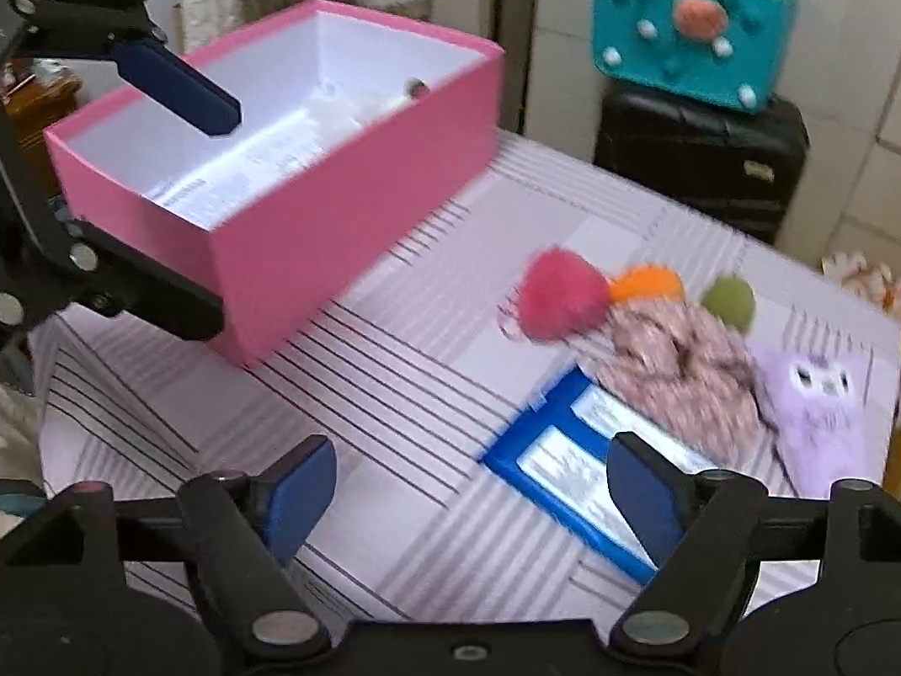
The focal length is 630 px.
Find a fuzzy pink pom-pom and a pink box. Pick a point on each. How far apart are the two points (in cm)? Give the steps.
Fuzzy pink pom-pom: pixel (564, 294), depth ≈ 36.6 cm
Pink box: pixel (321, 73), depth ≈ 55.5 cm
Offset across the image ≈ 29.0 cm
Depth offset = 55.5 - 36.6 = 18.9 cm
Distance = √(offset across the image² + depth offset²) = √(29.0² + 18.9²) = 34.6 cm
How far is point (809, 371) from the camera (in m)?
0.326
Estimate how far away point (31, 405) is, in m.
0.775
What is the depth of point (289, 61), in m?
0.514
